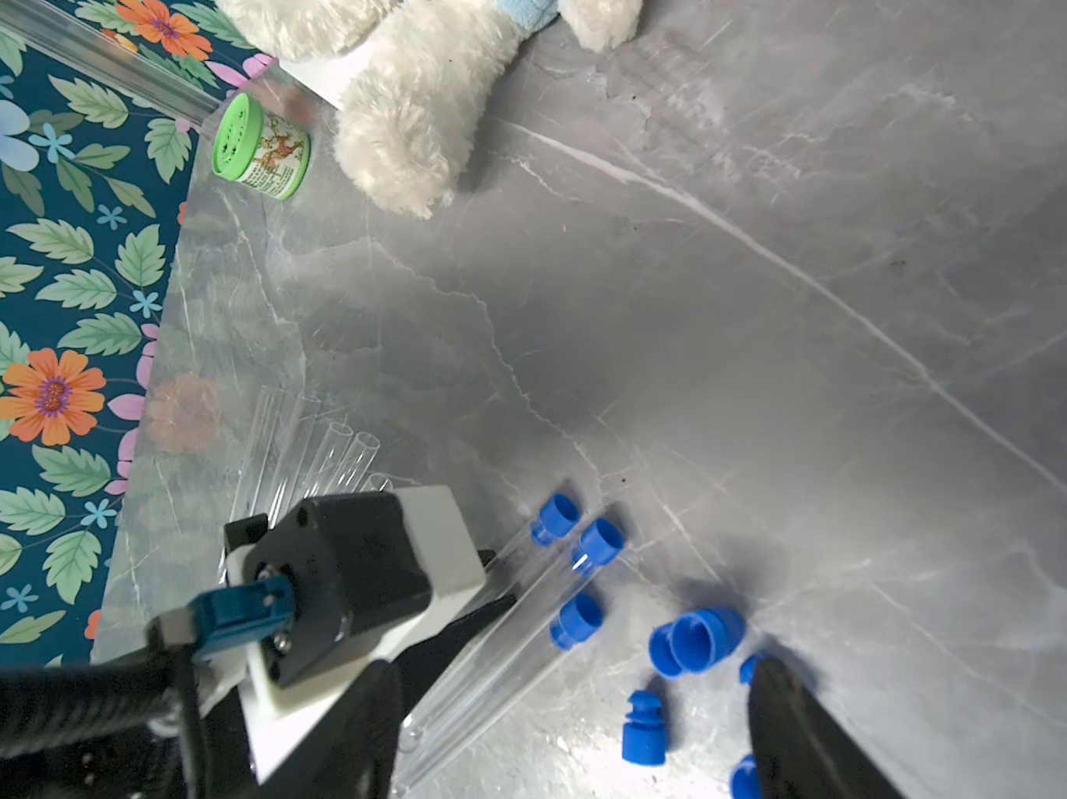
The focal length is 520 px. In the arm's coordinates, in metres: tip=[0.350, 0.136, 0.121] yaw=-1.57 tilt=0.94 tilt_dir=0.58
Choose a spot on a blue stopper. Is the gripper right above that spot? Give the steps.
Blue stopper: pixel (645, 739)
Where the gripper would land: (733, 634)
Offset right in the picture ≈ -0.038 m
Offset up in the picture ≈ -0.036 m
Picture right, in the arm's axes = (cos(yaw), sin(yaw)) = (cos(-1.57), sin(-1.57)) = (0.001, -1.000)
Picture up, in the arm's axes = (-sin(yaw), cos(yaw)) = (1.000, 0.001)
Move = offset right × picture right + offset up × picture up = -0.038 × (0.001, -1.000) + (-0.036) × (1.000, 0.001) = (-0.036, 0.038) m
Goal = tip + move = (0.350, 0.136) + (-0.036, 0.038) = (0.314, 0.174) m
Length of the move = √((-0.036)² + 0.038²) = 0.052 m
Lined up (within 0.02 m)? 0.052 ≥ 0.02, so no
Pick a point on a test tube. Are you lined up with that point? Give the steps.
Test tube: pixel (578, 620)
Where the gripper would land: (733, 634)
Offset right in the picture ≈ -0.065 m
Offset up in the picture ≈ -0.001 m
Picture right, in the arm's axes = (cos(yaw), sin(yaw)) = (cos(-1.57), sin(-1.57)) = (0.001, -1.000)
Picture up, in the arm's axes = (-sin(yaw), cos(yaw)) = (1.000, 0.001)
Move = offset right × picture right + offset up × picture up = -0.065 × (0.001, -1.000) + (-0.001) × (1.000, 0.001) = (-0.001, 0.065) m
Goal = tip + move = (0.350, 0.136) + (-0.001, 0.065) = (0.349, 0.201) m
Length of the move = √((-0.001)² + 0.065²) = 0.065 m
Lined up (within 0.02 m)? 0.065 ≥ 0.02, so no
